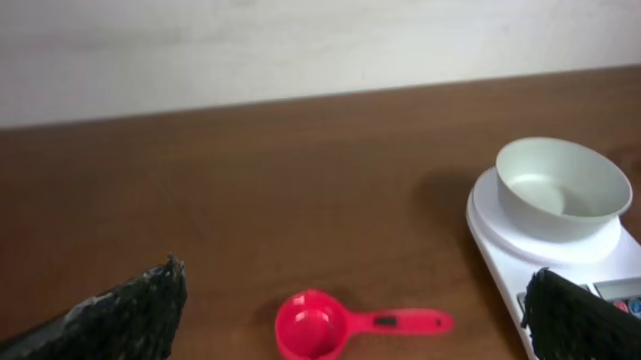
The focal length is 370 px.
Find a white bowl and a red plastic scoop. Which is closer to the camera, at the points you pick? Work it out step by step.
White bowl: at (565, 189), depth ≈ 39.3 cm
Red plastic scoop: at (317, 324), depth ≈ 31.3 cm
Comparison: 31.3 < 39.3
Answer: red plastic scoop
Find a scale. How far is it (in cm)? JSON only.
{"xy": [603, 262], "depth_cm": 34.1}
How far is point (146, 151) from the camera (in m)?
0.538
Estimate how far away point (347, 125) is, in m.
0.589
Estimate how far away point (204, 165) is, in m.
0.511
